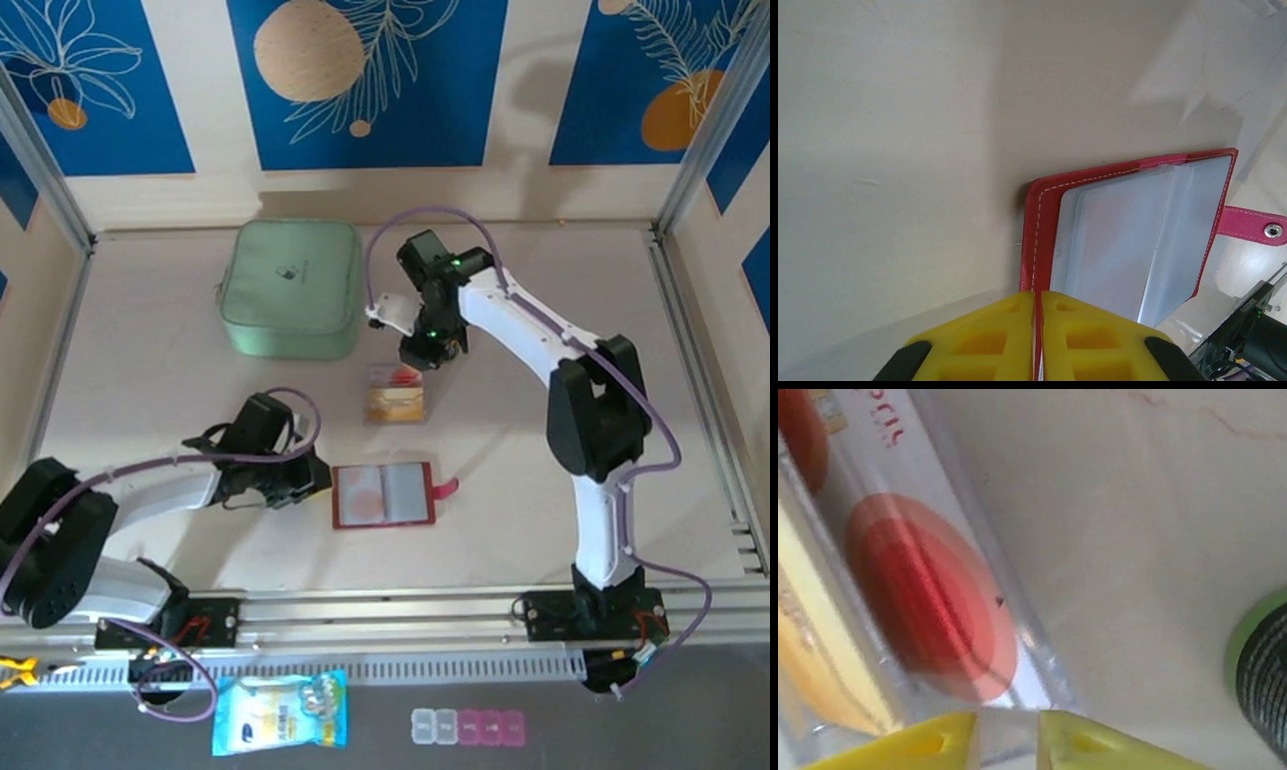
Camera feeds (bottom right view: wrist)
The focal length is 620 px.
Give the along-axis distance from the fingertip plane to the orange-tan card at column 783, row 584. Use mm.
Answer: about 55mm
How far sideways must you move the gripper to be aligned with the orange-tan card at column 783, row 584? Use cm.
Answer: 5.3cm to the left
